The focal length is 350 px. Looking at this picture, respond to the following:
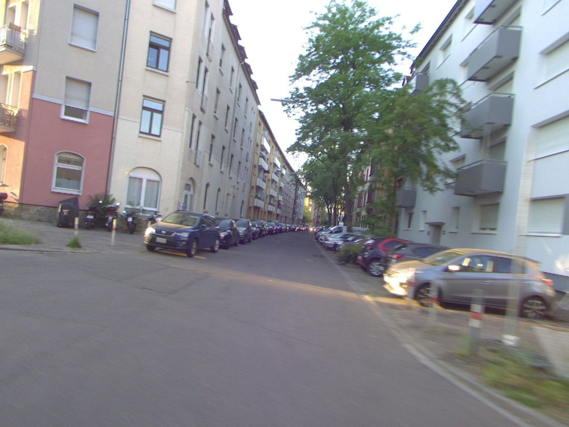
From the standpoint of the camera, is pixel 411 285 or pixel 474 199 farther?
pixel 474 199

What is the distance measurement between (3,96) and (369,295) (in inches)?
813

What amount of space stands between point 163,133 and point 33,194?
6.96m

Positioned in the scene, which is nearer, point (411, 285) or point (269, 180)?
point (411, 285)

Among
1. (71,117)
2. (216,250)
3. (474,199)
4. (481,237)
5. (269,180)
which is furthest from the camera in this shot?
(269,180)

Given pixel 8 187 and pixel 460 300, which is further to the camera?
pixel 8 187

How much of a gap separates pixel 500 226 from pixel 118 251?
15.4m

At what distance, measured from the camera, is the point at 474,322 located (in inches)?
290

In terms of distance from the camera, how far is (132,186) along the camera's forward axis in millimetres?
19218

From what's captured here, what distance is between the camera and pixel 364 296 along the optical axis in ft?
30.6

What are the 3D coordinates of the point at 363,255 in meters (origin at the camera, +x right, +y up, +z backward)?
(3.08, -1.60, -13.79)

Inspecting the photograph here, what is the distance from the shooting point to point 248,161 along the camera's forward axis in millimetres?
41754

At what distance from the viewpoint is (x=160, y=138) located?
64.2ft

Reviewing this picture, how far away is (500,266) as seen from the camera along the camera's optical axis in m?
8.40

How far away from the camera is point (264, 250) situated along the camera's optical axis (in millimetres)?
20080

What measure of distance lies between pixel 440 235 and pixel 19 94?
25.2 m

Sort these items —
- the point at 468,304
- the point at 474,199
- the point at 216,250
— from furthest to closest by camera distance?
the point at 474,199 → the point at 216,250 → the point at 468,304

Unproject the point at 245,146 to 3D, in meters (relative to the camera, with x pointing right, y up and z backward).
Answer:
(-4.43, 7.19, -39.56)

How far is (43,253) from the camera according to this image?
932cm

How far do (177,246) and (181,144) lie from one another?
10073 millimetres

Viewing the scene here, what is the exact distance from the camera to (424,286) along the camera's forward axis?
854 cm

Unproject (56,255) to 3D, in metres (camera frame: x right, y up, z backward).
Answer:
(-6.23, -1.11, -9.39)

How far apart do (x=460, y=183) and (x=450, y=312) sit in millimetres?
11419
